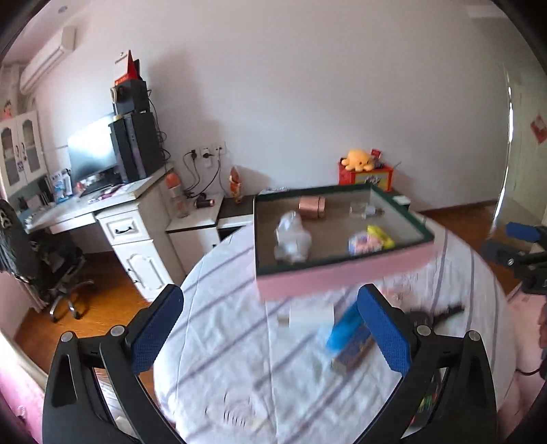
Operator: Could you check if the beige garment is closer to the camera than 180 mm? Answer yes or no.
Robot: No beige garment in view
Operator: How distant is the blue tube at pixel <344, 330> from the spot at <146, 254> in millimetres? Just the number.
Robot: 1042
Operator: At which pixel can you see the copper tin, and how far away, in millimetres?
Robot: <312, 206>, 414 mm
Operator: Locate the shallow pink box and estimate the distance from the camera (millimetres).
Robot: <342, 270>, 257 mm
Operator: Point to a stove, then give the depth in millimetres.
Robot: Not visible
